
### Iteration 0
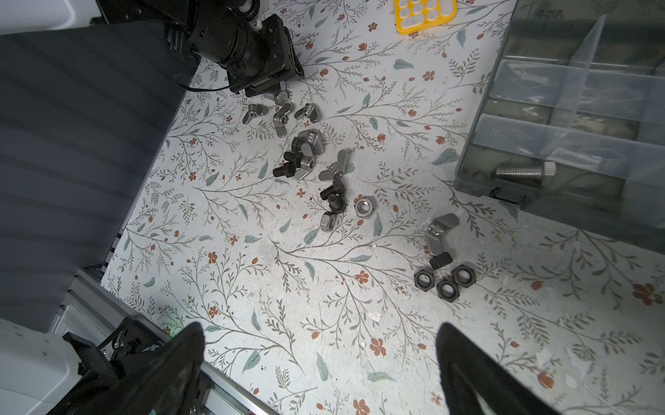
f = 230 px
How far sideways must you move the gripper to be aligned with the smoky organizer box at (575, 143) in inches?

9.8 in right


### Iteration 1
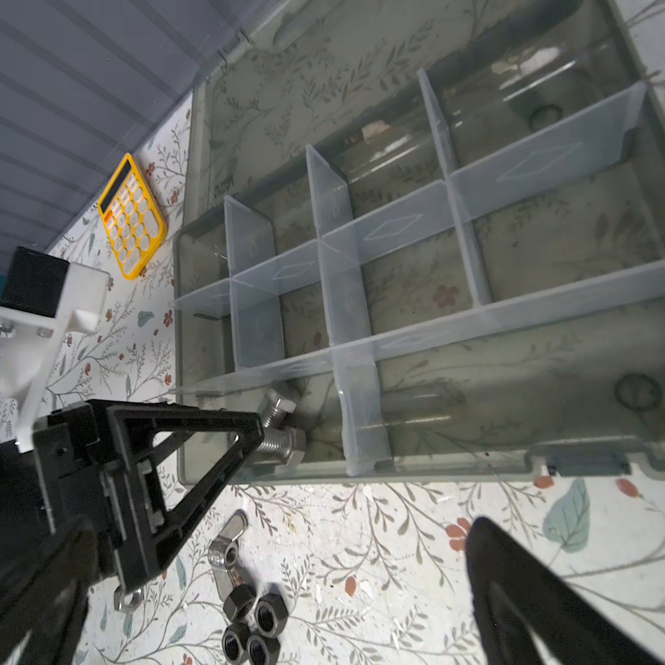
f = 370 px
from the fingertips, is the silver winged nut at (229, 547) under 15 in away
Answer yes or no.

yes

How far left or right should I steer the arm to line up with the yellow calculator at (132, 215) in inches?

6.9 in left


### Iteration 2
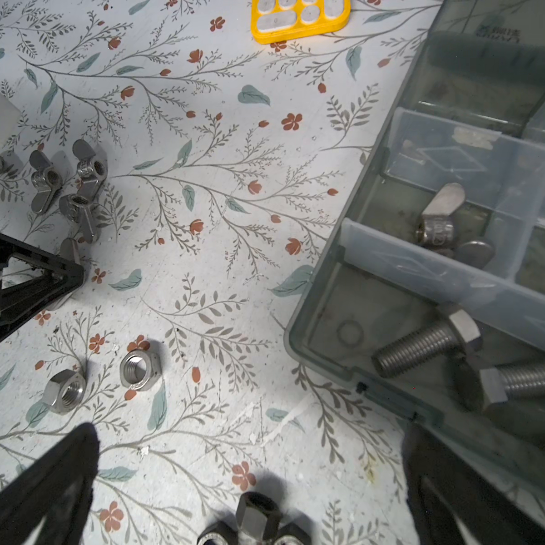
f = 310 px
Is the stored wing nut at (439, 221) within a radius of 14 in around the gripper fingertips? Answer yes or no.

yes

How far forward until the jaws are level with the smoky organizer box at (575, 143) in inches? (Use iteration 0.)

6.3 in

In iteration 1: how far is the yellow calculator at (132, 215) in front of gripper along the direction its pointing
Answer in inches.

15.6 in

